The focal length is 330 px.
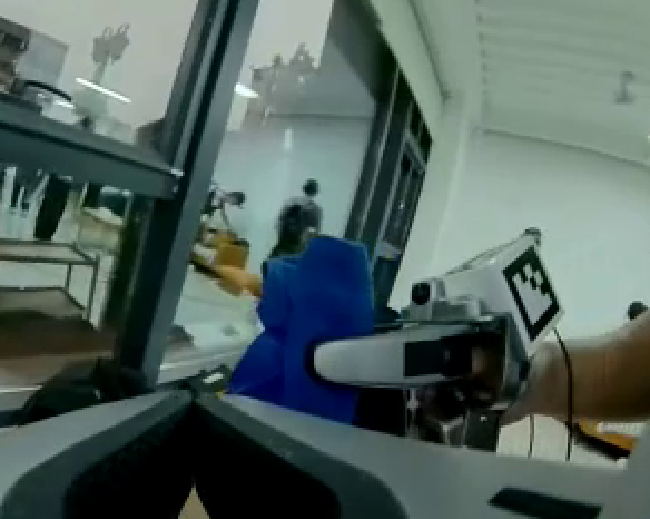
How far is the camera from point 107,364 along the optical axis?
69.3 cm

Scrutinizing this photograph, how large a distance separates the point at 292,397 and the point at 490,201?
12.405ft

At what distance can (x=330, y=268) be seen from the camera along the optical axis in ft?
0.692

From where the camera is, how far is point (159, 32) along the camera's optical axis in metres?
0.639

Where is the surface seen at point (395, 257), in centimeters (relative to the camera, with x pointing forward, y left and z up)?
(307.9, -60.4, 1.7)

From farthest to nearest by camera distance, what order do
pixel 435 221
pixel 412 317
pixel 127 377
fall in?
pixel 435 221, pixel 127 377, pixel 412 317

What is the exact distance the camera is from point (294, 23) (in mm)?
1084

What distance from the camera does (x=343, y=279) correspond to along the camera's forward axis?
213mm

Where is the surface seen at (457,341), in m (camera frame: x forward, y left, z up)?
(0.213, -0.081, -0.049)

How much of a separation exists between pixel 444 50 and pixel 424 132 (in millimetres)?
656

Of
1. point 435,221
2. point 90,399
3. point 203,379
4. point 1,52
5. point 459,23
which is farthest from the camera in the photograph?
point 435,221

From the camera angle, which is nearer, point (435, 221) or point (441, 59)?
point (441, 59)

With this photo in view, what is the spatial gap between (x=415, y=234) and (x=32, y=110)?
310.0 cm

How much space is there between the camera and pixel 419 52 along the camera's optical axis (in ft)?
7.094

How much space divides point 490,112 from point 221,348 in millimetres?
3616

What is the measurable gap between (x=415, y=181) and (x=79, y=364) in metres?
2.905

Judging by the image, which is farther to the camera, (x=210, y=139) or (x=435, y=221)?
(x=435, y=221)

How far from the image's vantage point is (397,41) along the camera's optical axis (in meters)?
1.736

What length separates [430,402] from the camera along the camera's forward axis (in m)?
0.234

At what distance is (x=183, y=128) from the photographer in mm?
732

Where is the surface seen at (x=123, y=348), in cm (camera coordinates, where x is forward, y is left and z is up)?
(82.8, 55.2, -27.2)

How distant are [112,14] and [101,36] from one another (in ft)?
0.204

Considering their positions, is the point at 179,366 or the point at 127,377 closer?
the point at 127,377
